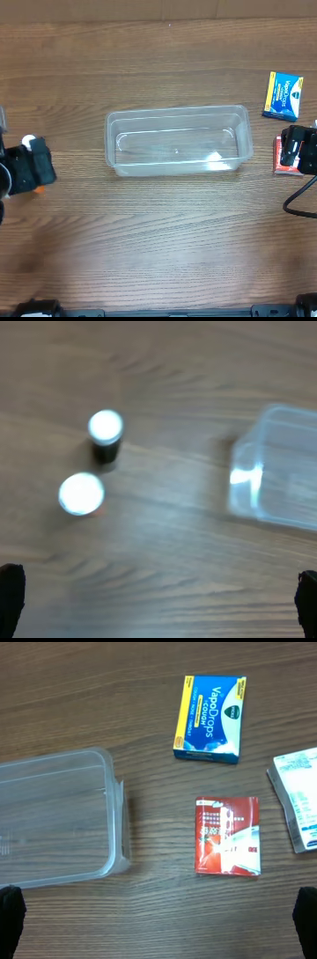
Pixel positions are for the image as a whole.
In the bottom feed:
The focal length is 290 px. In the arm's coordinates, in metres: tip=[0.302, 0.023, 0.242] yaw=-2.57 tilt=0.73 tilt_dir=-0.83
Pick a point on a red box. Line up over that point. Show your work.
Red box: at (229, 836)
Where the gripper would land: (187, 889)
Error right in the image ≈ 0.048 m
Error up in the image ≈ 0.057 m
Image right, in the arm's axes = (cos(yaw), sin(yaw)) = (cos(-2.57), sin(-2.57)) = (-0.841, -0.541)
Image up, in the arm's axes = (-sin(yaw), cos(yaw)) = (0.541, -0.841)
Move = error right × image right + error up × image up = 0.048 × (-0.841, -0.541) + 0.057 × (0.541, -0.841) = (-0.010, -0.074) m
New position = tip + move = (0.302, 0.023) + (-0.010, -0.074) = (0.292, -0.051) m
Length of the move = √((-0.010)² + (-0.074)²) = 0.075 m
Lined up before the move (within 0.02 m)? 0.075 ≥ 0.02, so no
